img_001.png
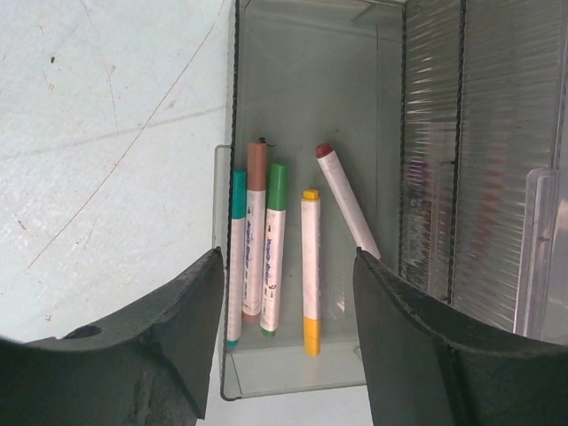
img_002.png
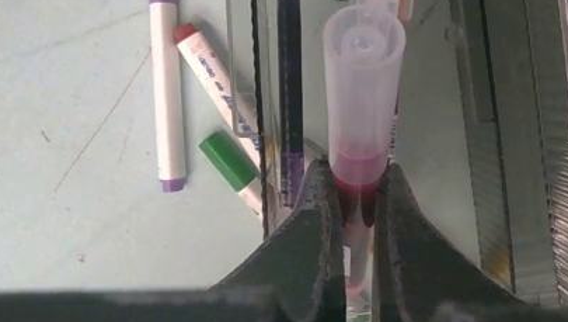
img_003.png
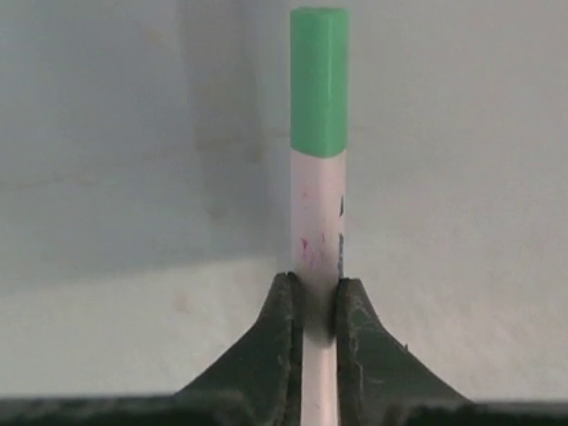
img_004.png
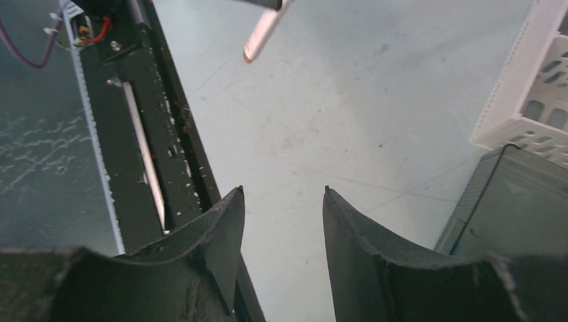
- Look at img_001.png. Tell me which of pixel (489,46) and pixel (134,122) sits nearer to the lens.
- Pixel (489,46)
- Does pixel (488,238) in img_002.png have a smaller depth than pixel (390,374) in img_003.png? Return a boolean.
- False
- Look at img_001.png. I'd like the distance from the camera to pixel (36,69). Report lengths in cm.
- About 22.3 centimeters
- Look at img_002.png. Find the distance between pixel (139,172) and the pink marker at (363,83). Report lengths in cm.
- About 23.6 centimeters
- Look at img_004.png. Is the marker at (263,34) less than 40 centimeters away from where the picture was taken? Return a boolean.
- True
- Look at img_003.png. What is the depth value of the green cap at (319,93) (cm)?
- About 12.1 centimeters
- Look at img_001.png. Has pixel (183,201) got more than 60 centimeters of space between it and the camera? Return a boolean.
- False
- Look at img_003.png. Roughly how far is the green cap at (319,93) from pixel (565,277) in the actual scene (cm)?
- About 11.1 centimeters
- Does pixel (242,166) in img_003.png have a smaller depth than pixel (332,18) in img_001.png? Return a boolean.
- True
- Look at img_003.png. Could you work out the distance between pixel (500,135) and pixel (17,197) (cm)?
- About 12.8 centimeters
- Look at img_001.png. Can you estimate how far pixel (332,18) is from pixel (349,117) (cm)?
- About 6.6 centimeters
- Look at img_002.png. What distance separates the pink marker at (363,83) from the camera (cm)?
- About 9.7 centimeters
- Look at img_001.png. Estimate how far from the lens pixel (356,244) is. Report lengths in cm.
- About 28.8 centimeters
